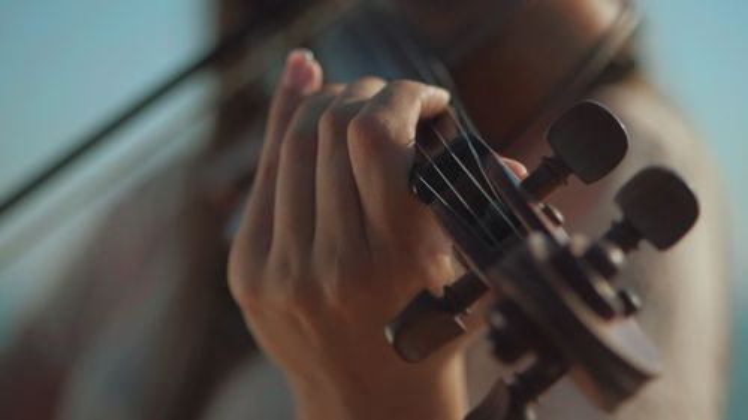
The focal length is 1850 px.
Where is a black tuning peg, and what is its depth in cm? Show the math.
Location: (647, 217)
Opposite edges: (594, 266), (684, 183)
Apparent size = sqrt((684 - 594)**2 + (266 - 183)**2) = 122 px
Real size ~ 3.5 cm
Distance from the camera = focal length * real size / apparent size = 1850 * 3.5 / 122 = 53.1 cm
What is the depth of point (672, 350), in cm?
76.0
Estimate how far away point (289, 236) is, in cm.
71.9
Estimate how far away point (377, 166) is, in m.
0.669
